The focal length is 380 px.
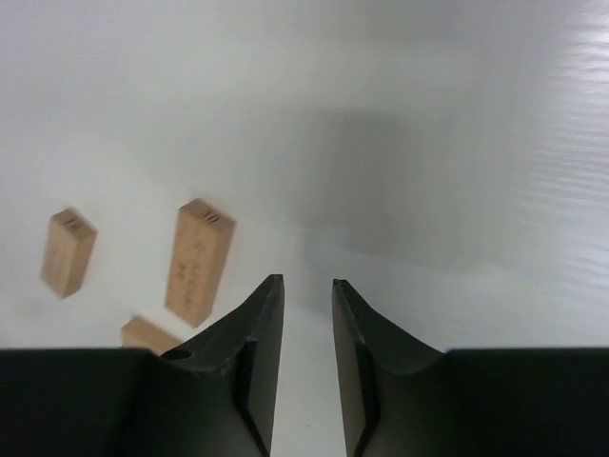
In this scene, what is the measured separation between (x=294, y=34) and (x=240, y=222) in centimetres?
8.8

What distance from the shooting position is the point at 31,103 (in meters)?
0.22

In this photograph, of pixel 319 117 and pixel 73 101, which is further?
pixel 73 101

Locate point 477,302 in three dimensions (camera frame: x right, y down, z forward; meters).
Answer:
(0.066, 0.027, 0.148)

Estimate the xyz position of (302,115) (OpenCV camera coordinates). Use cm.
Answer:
(-0.4, -4.6, 14.7)

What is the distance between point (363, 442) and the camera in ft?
0.22

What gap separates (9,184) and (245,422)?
0.29 m

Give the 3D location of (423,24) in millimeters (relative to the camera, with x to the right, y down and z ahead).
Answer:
(35, -65, 116)

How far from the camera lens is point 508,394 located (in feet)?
0.10

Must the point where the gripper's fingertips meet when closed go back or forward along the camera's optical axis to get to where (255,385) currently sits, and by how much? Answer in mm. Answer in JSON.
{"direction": "back", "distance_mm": 71}

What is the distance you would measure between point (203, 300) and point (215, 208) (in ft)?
0.17

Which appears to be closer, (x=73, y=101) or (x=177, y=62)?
(x=177, y=62)

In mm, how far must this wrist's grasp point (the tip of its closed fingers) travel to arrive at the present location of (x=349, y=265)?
28

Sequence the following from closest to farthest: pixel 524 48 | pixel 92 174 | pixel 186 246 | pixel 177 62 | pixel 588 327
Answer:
pixel 524 48 < pixel 588 327 < pixel 177 62 < pixel 186 246 < pixel 92 174

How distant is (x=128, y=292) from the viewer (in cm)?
25.8

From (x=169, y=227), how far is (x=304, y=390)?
12.2cm

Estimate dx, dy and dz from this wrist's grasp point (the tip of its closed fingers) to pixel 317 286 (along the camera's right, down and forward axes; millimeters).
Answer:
(6, 4, 32)

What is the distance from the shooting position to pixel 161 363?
1.55 inches

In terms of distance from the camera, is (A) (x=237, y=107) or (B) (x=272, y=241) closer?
(A) (x=237, y=107)

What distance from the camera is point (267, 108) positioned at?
0.498 ft

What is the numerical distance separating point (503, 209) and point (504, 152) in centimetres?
2.0

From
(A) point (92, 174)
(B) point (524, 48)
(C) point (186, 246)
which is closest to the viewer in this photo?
(B) point (524, 48)

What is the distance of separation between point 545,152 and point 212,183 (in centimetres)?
13.8

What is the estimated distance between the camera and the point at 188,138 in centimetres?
17.6

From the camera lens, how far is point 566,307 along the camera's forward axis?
134 millimetres

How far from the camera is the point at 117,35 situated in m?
0.17

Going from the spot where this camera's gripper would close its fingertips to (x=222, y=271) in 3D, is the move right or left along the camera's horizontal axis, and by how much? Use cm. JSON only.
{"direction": "left", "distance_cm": 4.6}
